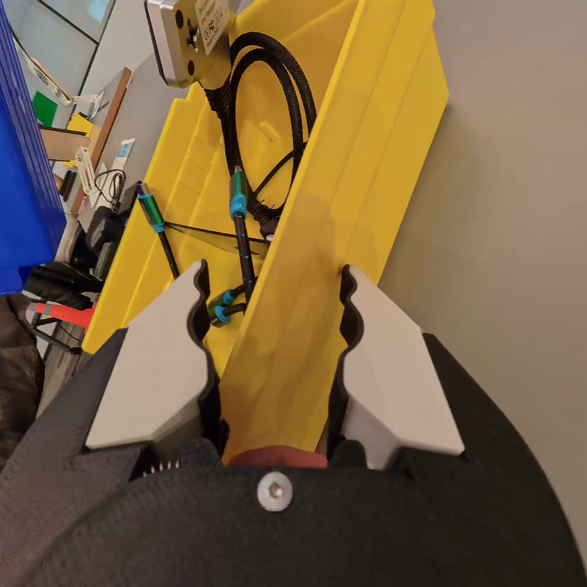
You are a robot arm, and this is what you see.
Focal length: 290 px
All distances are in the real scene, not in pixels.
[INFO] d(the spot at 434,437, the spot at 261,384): 7.9 cm
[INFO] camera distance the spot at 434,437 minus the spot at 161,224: -17.7 cm
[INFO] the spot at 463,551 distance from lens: 4.5 cm
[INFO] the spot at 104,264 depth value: 53.7 cm
